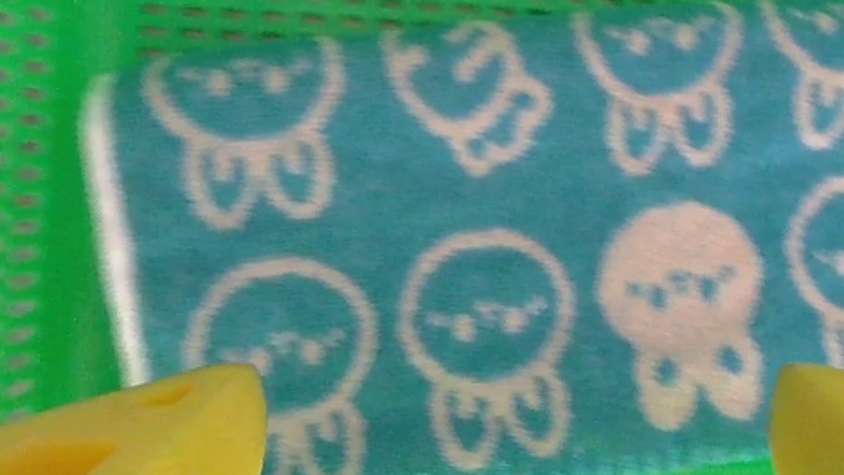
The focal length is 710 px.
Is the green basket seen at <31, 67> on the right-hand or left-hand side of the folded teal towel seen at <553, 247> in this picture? left
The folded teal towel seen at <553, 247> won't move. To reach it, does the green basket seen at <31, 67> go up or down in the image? down
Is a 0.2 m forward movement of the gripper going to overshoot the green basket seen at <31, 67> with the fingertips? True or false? true
